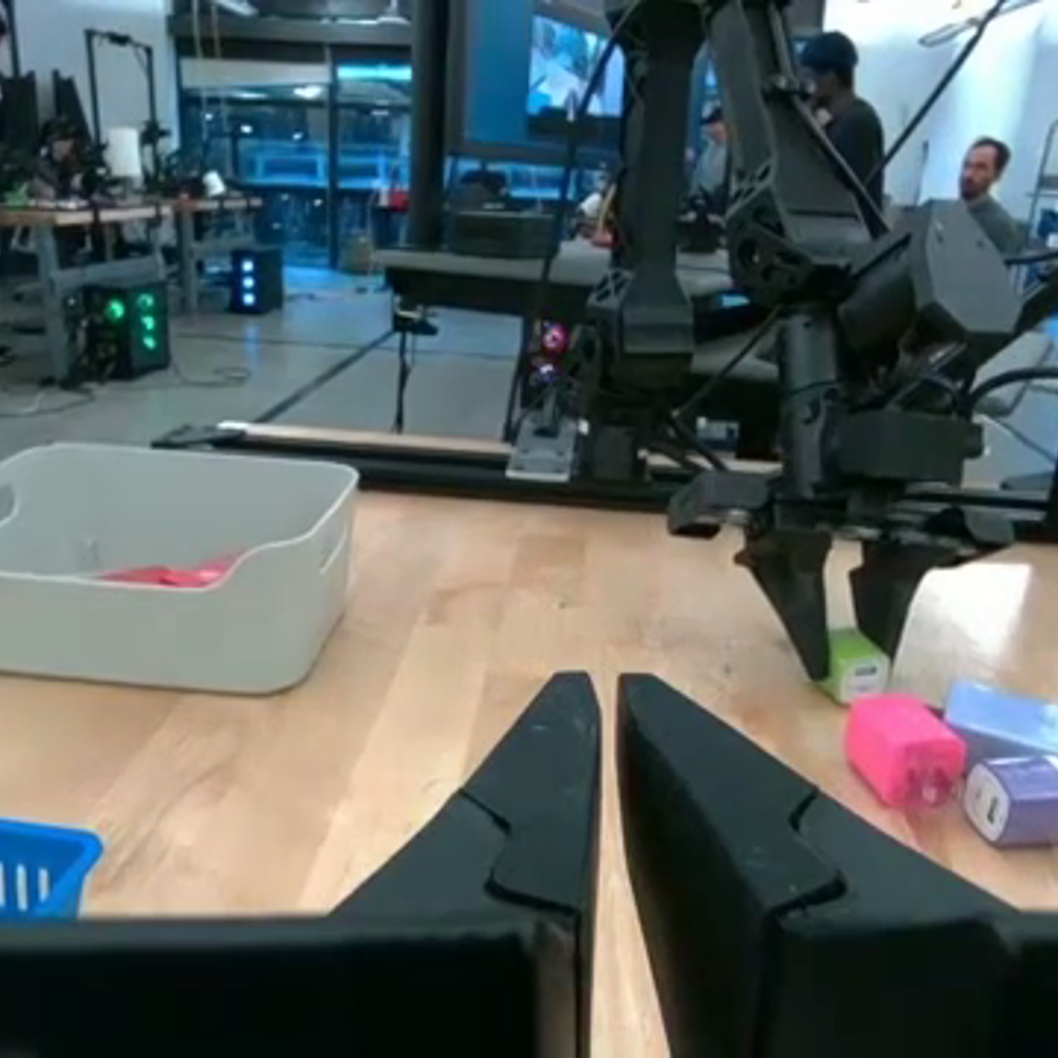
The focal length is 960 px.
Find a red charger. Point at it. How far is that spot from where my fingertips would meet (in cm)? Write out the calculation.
Where the fingertips would meet: pixel (601, 705), depth: about 11.0 cm
Red charger: pixel (906, 753), depth: about 41.8 cm
Ahead = object depth - fingertip depth = 41.8 - 11.0 = 30.8 cm
Right of the fingertips: about 16.3 cm
Down from the fingertips: about 7.6 cm
Distance = sqrt(ahead^2 + right^2 + down^2) = sqrt(30.8^2 + 16.3^2 + 7.6^2) = 35.7 cm
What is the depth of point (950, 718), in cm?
43.8
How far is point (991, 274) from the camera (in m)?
0.47
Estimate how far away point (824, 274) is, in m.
0.50
